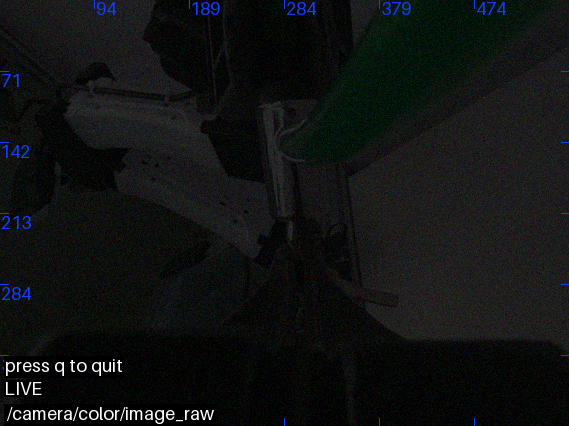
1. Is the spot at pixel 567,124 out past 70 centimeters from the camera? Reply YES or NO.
NO
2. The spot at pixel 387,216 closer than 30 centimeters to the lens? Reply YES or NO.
NO
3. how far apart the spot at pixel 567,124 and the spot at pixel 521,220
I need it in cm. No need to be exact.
15
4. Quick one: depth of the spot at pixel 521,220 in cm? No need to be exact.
43
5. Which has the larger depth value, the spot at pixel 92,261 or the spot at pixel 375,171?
spot at pixel 92,261
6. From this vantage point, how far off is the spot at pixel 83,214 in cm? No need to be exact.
129
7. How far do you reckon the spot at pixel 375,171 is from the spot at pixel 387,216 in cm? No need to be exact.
13
